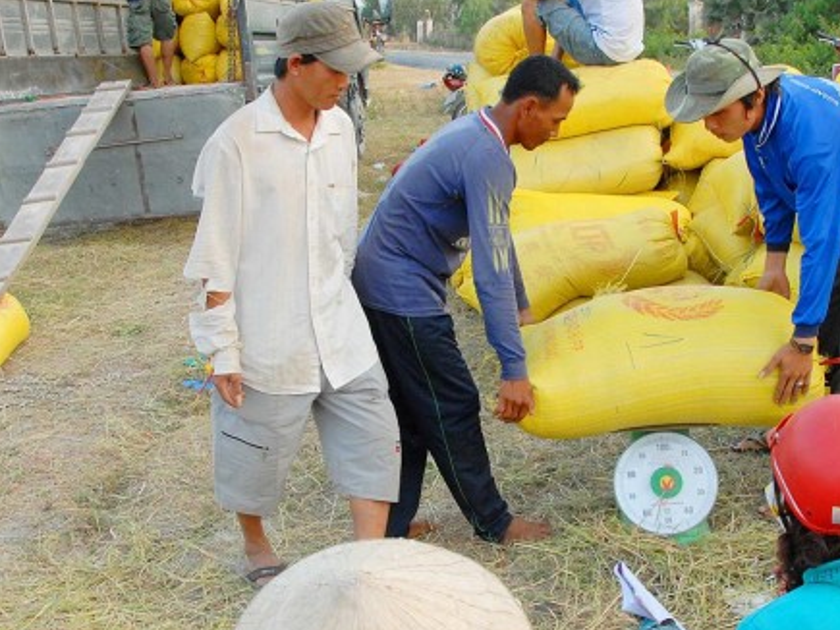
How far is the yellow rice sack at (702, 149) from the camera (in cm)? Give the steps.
Edges: (664, 147), (741, 146)
Actual size ≈ 38.8 cm
Apparent size = √((741 − 664)² + (147 − 146)²) = 77 px
Focal length ≈ 1030 px
Depth = focal length × actual size / apparent size = 1030 × 38.8 / 77 = 519.0 cm
